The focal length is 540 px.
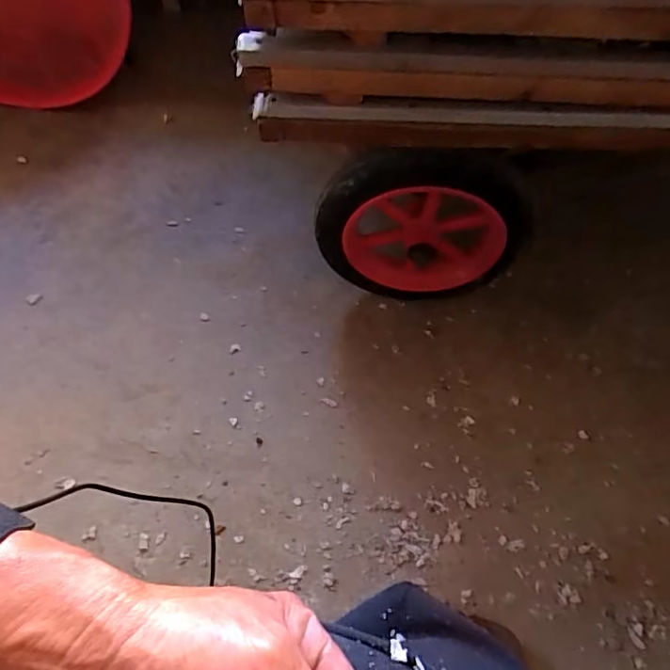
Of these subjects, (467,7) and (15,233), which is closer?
(467,7)

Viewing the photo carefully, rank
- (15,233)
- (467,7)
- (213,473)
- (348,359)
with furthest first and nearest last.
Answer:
1. (15,233)
2. (348,359)
3. (213,473)
4. (467,7)

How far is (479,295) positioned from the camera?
84.5 centimetres

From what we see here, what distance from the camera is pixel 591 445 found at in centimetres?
73.8

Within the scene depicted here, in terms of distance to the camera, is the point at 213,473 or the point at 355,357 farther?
the point at 355,357

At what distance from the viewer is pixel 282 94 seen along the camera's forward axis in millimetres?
481

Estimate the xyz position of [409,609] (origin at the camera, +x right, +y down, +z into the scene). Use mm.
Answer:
(45, 166, 328)

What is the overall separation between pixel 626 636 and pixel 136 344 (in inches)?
28.98

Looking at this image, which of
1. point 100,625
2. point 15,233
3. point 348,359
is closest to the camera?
point 100,625

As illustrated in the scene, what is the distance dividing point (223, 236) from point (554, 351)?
0.560 m

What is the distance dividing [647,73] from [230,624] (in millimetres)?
496

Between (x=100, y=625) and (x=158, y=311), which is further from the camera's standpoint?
(x=158, y=311)

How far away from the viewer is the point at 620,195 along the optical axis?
0.954 meters

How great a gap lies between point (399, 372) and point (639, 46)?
48.1cm

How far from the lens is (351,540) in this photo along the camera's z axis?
26.66 inches

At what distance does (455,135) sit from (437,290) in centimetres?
32.4

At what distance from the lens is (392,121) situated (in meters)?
0.485

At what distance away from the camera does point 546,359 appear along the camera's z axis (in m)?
0.802

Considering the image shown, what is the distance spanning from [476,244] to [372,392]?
252 mm

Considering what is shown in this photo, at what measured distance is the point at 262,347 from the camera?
2.664 ft

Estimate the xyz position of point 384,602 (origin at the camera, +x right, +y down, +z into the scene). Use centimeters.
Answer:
(3.1, 16.7, 33.8)

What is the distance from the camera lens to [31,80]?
1.059m

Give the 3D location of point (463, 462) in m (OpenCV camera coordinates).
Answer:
(0.172, 0.170, 0.723)
